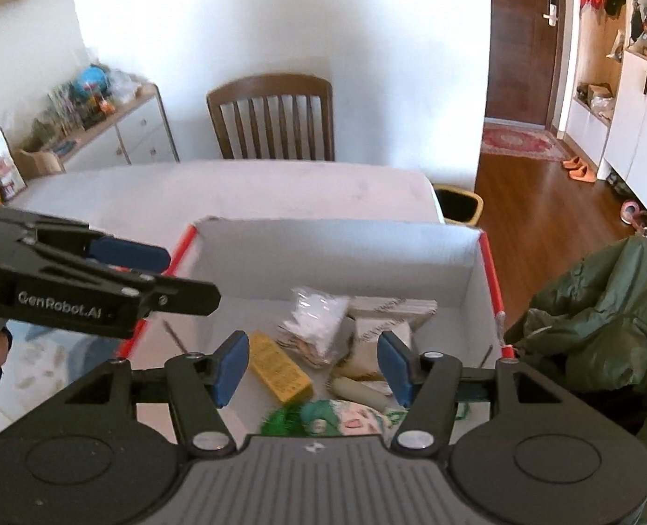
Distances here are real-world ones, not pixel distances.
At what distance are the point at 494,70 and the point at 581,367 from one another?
8.565 feet

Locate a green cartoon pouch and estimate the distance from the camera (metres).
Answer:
(341, 417), 0.247 metres

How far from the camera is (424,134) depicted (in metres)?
1.221

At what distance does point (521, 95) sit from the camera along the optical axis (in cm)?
230.5

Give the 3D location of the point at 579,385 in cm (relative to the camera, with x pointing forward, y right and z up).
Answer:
(46.0, 44.8, -21.6)

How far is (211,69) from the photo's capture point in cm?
114.8

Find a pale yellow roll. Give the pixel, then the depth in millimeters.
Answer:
(357, 392), 281 millimeters

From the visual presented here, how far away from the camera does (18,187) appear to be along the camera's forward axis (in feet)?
2.443

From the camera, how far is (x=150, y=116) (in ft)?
3.953

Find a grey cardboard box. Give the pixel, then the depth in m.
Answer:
[331, 252], 0.334 m

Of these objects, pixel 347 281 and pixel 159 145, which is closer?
pixel 347 281

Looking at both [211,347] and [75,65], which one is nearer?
[211,347]

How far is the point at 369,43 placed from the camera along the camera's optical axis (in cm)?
101.4

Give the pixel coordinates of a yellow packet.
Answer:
(278, 366)

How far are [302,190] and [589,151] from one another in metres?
2.510

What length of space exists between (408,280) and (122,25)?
150.0cm

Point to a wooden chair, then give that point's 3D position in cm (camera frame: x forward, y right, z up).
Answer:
(271,117), at (118.0, -18.8, 52.7)

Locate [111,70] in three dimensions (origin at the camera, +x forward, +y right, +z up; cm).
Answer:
(114.7, -92.7, 83.9)

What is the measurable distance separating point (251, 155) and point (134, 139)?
1.542ft

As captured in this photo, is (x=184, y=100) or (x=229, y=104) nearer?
(x=229, y=104)

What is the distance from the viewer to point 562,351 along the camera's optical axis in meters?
0.525

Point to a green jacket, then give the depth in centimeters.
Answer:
(611, 317), 41.9 centimeters

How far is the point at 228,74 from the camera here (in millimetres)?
1161
